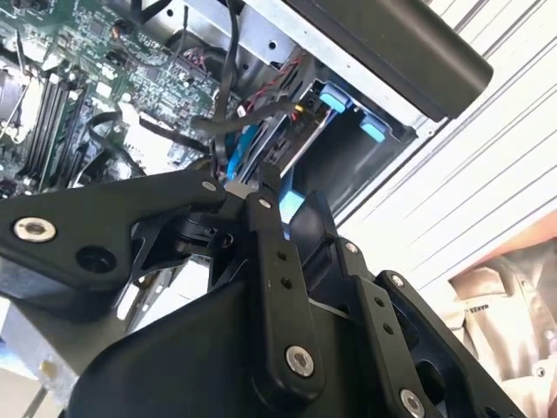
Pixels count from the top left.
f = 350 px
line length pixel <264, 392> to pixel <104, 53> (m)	0.358
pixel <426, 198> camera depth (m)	0.426
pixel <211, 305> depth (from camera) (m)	0.075
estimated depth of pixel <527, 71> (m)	0.332
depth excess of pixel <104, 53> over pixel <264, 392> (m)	0.264
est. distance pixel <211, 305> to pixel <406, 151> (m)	0.169
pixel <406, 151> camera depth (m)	0.206
